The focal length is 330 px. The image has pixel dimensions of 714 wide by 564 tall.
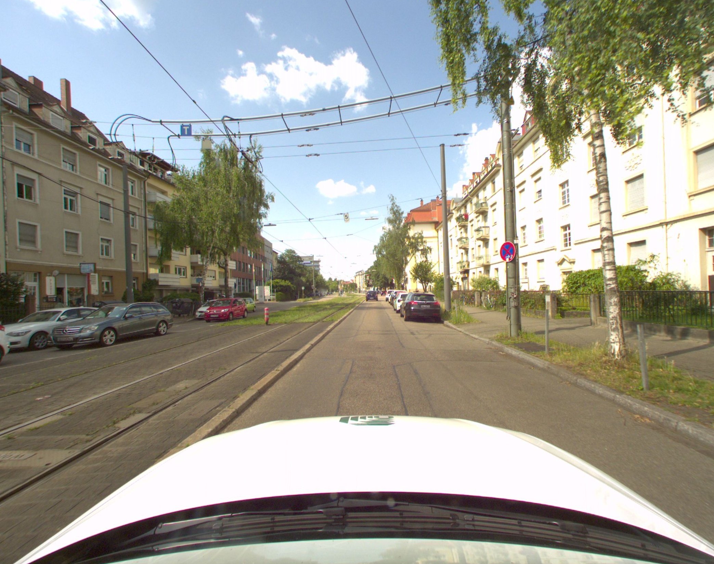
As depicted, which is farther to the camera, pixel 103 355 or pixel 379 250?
pixel 379 250

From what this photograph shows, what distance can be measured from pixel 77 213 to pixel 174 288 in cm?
1425

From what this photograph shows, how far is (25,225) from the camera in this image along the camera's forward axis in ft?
75.9

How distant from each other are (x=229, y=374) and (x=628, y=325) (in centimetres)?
1076

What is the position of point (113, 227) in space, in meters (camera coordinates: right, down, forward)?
(-22.15, -4.86, 30.64)

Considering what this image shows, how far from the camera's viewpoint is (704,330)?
725 centimetres

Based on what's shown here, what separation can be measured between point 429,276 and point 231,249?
41.9m

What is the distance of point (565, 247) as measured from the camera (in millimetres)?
23211

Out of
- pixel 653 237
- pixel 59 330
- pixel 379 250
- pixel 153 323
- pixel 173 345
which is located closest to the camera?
pixel 173 345

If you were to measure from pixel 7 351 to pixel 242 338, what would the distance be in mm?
5815

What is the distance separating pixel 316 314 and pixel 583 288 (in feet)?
49.1

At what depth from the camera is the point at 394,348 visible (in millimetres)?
8716

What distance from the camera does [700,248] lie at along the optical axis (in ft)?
43.7

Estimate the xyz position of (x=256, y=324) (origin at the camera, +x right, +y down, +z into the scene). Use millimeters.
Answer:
(-4813, 2029, 15899)

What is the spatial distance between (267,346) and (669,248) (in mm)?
17750

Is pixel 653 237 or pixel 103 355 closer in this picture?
pixel 103 355

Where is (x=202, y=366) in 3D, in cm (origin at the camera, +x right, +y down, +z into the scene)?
(-325, 176, 699)

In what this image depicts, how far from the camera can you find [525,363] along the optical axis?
713 centimetres

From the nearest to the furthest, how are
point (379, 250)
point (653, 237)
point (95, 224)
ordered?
point (653, 237)
point (95, 224)
point (379, 250)

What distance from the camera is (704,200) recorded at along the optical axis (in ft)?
42.9

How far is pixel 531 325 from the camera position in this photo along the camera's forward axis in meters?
12.0

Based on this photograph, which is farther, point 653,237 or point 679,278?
point 653,237

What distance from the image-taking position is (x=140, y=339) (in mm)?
11960
